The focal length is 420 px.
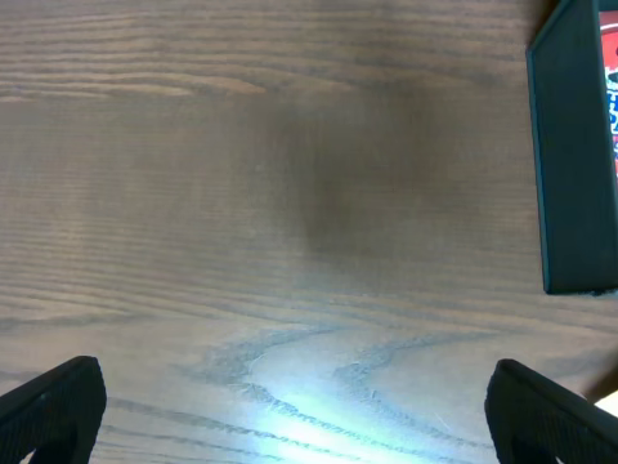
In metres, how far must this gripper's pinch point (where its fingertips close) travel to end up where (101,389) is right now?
0.04

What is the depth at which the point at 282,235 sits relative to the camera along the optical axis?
31.3cm

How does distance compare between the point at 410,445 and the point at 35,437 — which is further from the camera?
the point at 410,445

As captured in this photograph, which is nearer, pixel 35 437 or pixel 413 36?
pixel 35 437

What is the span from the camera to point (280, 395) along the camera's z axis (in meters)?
0.29

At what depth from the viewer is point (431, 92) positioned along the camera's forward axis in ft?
1.04

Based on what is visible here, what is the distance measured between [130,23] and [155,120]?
95mm

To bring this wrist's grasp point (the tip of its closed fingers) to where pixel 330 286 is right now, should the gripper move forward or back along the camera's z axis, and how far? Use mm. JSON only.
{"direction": "forward", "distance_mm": 208}

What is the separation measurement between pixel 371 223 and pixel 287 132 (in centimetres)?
9.6

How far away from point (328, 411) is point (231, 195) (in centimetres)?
17.3

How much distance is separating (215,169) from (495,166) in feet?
0.68

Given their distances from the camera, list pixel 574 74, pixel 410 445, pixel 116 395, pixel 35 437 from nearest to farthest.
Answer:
pixel 35 437 < pixel 574 74 < pixel 410 445 < pixel 116 395

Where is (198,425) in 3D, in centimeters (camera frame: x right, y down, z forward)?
(-8.0, 14.0, 29.7)

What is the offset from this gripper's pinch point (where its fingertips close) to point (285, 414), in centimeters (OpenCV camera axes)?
(-1.2, 9.4, 19.7)

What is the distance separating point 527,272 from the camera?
0.29 meters

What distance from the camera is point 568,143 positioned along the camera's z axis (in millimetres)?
259

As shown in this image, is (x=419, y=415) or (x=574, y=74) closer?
(x=574, y=74)

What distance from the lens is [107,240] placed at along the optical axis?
0.33 meters

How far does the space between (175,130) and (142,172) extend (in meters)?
0.04

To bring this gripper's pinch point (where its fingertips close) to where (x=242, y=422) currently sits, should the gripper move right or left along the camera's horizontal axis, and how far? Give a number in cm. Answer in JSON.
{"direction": "left", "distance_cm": 4.2}

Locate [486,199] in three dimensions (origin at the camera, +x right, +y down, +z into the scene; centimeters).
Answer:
(12.5, -2.3, 30.2)

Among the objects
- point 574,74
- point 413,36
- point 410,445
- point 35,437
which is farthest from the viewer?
point 413,36

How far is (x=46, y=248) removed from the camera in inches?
13.03

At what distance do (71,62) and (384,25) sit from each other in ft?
0.88

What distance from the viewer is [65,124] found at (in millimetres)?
347

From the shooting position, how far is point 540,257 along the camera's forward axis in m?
0.29

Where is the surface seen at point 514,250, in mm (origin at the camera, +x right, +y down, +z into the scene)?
(142, 13, 295)
